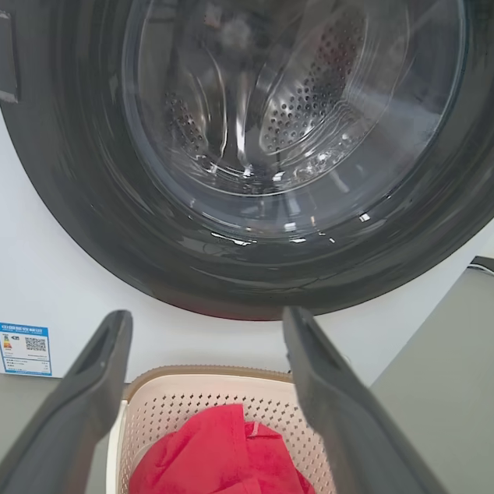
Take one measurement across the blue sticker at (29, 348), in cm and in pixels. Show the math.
Actual size ≈ 7.1 cm
Opposite edges: (1, 351), (48, 347)
Size in pixels = √((48 - 1)² + (351 - 347)²) = 47 px
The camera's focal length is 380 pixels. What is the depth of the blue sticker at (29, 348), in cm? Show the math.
Distance from the camera = focal length · actual size / size in pixels = 380 · 7.1 / 47 = 57.4 cm
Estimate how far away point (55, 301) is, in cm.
48.7
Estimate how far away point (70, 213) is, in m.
0.37
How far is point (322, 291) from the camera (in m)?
0.45
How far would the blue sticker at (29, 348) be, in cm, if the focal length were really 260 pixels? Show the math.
Distance from the camera = focal length · actual size / size in pixels = 260 · 7.1 / 47 = 39.3 cm
